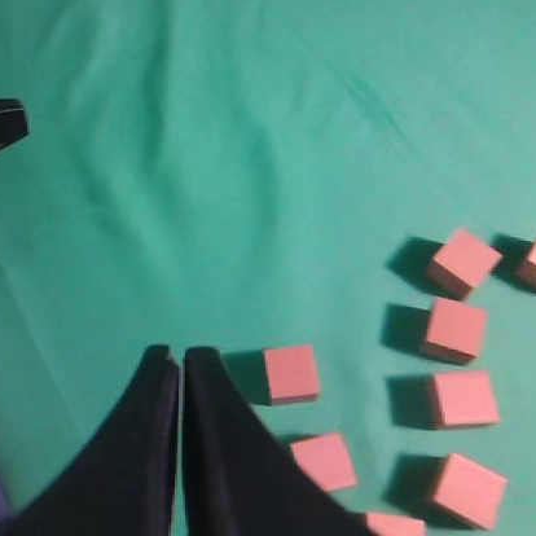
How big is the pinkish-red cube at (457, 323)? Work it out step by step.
Real size ~ 3.8 cm
Edge pixels: (447, 361), (463, 303)
Size in pixels = sqrt((463 - 447)**2 + (361 - 303)**2) = 60 px
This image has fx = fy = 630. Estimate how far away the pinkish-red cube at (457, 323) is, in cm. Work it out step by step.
Distance from the camera = focal length * real size / size in pixels = 630 * 3.8 / 60 = 39.9 cm
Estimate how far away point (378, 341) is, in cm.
42.0
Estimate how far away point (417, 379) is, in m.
0.407
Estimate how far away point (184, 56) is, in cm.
54.8
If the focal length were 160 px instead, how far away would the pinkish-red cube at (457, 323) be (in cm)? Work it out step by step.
Distance from the camera = focal length * real size / size in pixels = 160 * 3.8 / 60 = 10.1 cm
